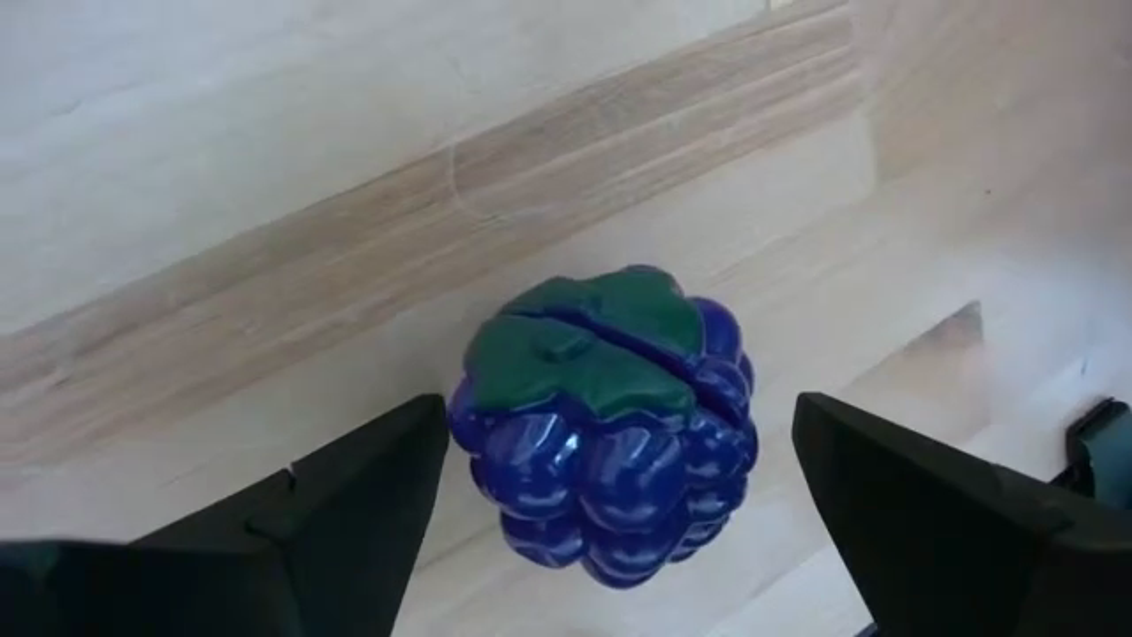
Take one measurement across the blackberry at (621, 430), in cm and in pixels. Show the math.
Real span ≈ 5.2 cm
Edges: (539, 283), (690, 554)
Span in the image = √((690 − 539)² + (554 − 283)²) = 310 px
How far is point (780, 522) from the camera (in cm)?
15.4
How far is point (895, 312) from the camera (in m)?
0.152
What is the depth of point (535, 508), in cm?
8.3
